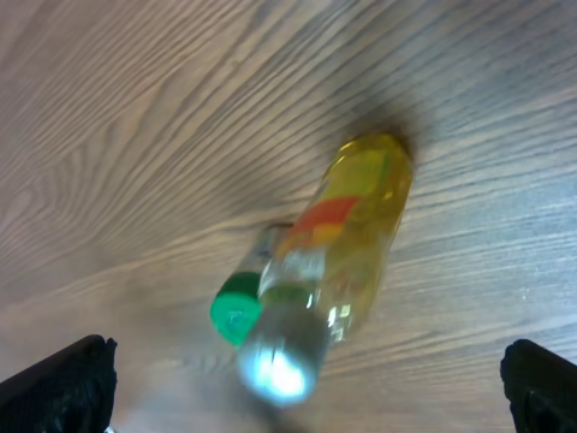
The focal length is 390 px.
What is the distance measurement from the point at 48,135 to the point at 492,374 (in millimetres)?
464

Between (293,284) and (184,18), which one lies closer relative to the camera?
(293,284)

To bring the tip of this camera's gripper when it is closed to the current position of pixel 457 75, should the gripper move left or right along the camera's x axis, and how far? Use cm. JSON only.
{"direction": "right", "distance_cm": 8.7}

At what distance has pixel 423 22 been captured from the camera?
0.665 ft

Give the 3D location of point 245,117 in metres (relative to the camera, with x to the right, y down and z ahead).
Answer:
(-0.030, -0.071, 0.283)

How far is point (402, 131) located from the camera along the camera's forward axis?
9.52 inches

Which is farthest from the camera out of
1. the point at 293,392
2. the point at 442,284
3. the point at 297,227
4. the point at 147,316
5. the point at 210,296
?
the point at 147,316

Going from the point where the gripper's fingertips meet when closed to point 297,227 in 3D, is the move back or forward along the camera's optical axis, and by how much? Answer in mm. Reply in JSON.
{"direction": "forward", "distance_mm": 96}

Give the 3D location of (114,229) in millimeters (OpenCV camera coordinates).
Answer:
(-184, 13, 430)

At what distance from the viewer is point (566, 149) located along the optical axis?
0.21m

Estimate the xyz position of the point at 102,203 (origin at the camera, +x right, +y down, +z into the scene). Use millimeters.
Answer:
(-189, -13, 413)

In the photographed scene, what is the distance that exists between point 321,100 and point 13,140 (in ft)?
1.10

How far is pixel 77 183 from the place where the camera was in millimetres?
410

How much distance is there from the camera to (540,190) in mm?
226

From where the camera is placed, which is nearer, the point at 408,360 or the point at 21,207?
the point at 408,360

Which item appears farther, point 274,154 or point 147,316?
point 147,316

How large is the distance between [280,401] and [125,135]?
27.5cm

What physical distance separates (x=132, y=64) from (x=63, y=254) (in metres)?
0.31

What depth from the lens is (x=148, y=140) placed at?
1.099ft

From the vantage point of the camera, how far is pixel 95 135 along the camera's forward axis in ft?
1.17

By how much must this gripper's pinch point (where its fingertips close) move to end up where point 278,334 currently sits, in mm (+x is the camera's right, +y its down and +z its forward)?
(-11, 8, 45)

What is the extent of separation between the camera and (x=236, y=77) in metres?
0.27

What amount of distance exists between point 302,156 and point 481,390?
0.27 meters

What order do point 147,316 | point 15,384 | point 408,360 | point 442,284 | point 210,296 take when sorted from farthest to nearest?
point 147,316, point 210,296, point 408,360, point 442,284, point 15,384

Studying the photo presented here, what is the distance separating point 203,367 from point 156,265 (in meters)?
0.18

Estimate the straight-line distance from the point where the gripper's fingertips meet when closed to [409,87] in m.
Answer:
0.18

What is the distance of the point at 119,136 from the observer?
0.35 metres
